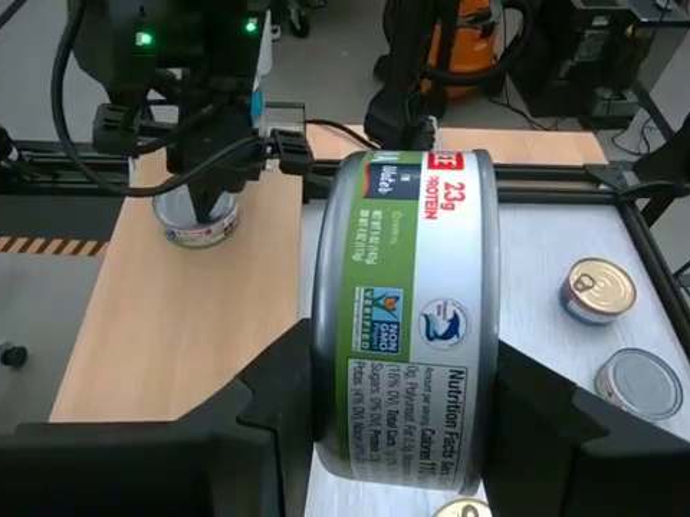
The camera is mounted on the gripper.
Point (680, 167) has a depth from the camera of 186 centimeters.
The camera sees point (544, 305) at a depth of 63 centimeters.
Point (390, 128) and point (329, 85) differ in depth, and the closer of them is point (390, 128).
